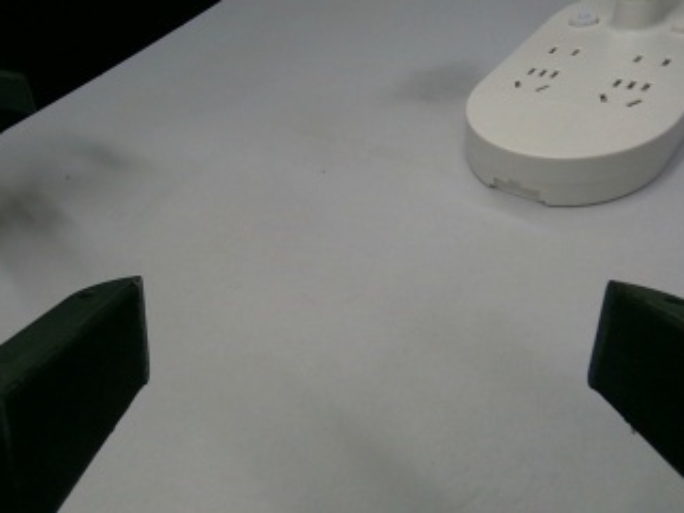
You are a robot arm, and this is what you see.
Is pixel (x=477, y=353) nearer to the camera than pixel (x=640, y=35), or the other way round?
pixel (x=477, y=353)
Looking at this photo, what's the depth of pixel (x=266, y=332) in centimeters?
roughly 22.1 cm
Guess how far pixel (x=351, y=223) is from the lens. I need it in centimeters.
roughly 25.7 cm
Nearer to camera: pixel (x=390, y=231), or pixel (x=225, y=45)?
pixel (x=390, y=231)
Now find how far pixel (x=351, y=223) is from pixel (x=390, y=231). I need it in centimeters.
roughly 2.4 cm
From the camera, how far is pixel (x=383, y=469) in centimeters?
roughly 16.7 cm
Based on this photo, what's the distance between pixel (x=266, y=332) and pixel (x=225, y=45) in centimeters?
roughly 38.9 cm
